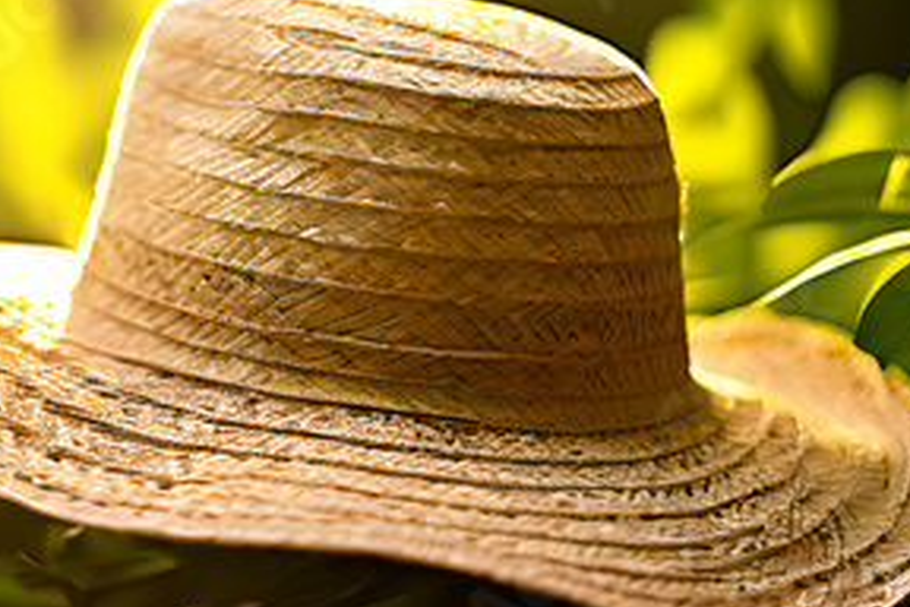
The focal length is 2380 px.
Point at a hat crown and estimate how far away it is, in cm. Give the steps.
Location: (393, 210)
Edge pixels: (109, 159), (677, 267)
Span in pixels = sqrt((677 - 109)^2 + (267 - 159)^2) = 578 px
Actual span ≈ 17.8 cm
Depth = focal length * actual span / span in pixels = 2380 * 17.8 / 578 = 73.3 cm
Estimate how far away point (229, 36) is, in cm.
75.5
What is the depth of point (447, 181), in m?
0.72
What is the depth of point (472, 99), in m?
0.73
